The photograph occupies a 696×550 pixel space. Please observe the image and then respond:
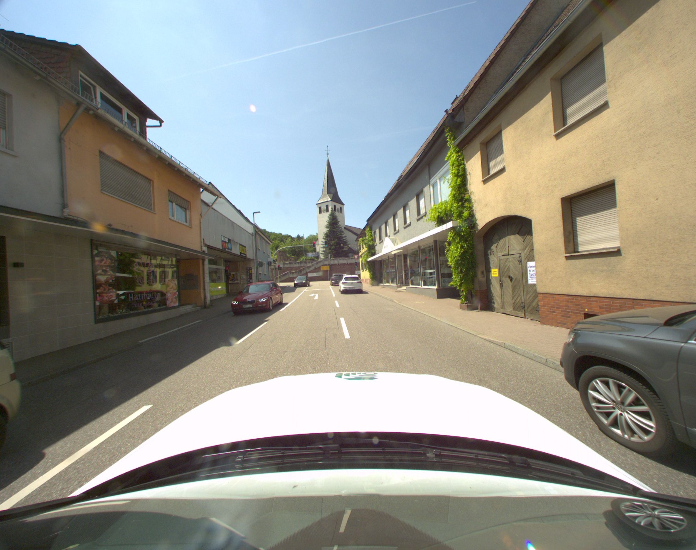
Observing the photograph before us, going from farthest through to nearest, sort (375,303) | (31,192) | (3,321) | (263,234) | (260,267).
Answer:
1. (263,234)
2. (260,267)
3. (375,303)
4. (31,192)
5. (3,321)

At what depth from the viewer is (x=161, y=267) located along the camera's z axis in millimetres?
13031

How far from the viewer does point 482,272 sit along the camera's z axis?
9260 mm

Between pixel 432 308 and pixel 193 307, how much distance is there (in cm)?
1222

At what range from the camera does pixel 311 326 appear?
301 inches

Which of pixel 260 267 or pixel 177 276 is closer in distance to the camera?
pixel 177 276

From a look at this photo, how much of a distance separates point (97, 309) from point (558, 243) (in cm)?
1254

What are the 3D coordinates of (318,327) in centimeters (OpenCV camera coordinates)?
(-100, 155, 761)

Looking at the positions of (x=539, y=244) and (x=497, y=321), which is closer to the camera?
(x=539, y=244)

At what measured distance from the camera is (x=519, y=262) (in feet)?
24.9

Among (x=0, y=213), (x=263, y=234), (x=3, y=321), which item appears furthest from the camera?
(x=263, y=234)

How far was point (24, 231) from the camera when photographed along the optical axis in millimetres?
5957

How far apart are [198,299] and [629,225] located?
16527 millimetres

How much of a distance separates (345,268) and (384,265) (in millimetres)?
37462

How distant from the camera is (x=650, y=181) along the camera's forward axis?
4168 mm

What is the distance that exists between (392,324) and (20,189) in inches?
378

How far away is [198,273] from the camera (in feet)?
46.8

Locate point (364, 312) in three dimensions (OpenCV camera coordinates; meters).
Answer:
(0.47, 1.54, 10.46)

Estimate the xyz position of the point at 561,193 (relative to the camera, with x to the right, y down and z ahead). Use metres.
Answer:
(4.61, -1.75, 5.77)

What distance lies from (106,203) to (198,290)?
22.2ft

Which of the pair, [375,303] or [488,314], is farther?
[375,303]

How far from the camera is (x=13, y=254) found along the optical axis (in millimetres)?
5717

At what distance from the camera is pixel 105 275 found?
801cm
